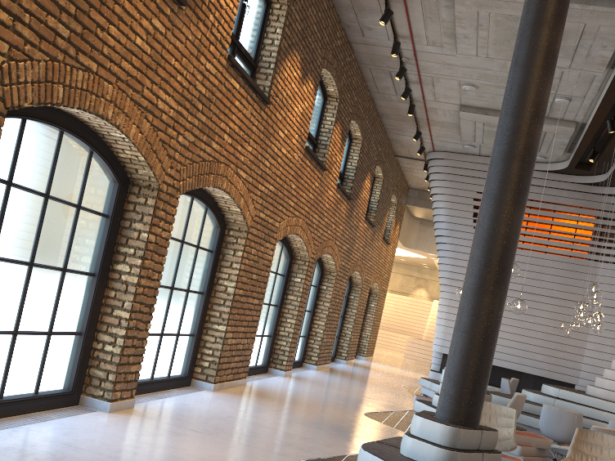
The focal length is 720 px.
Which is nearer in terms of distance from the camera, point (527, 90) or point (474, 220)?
point (527, 90)

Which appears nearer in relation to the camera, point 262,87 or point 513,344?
point 262,87

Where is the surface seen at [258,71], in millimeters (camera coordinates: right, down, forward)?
(-635, -2065, 9596)

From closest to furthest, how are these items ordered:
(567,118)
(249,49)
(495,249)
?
(495,249) → (249,49) → (567,118)

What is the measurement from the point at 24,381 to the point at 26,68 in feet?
8.76

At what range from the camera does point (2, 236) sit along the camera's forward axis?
543 cm

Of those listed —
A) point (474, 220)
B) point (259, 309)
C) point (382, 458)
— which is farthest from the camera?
point (474, 220)

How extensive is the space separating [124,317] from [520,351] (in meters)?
13.4

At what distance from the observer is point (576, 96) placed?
13.3 m

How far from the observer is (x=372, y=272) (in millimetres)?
21283

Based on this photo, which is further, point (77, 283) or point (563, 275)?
point (563, 275)

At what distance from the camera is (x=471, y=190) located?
1899cm

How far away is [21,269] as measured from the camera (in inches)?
225

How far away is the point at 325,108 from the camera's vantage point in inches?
525

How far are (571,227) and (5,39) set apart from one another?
629 inches

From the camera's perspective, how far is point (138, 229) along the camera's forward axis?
6.95 metres

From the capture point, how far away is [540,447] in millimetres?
9160

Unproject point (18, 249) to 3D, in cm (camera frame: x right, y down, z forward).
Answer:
(-226, 15, 564)

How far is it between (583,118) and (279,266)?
6.76 metres

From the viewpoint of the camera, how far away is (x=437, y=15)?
1130cm

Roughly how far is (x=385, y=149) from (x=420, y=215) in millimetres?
12336

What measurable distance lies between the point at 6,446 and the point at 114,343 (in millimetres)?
1995

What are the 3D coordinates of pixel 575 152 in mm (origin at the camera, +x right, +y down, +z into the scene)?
(5908, -1709, 16099)
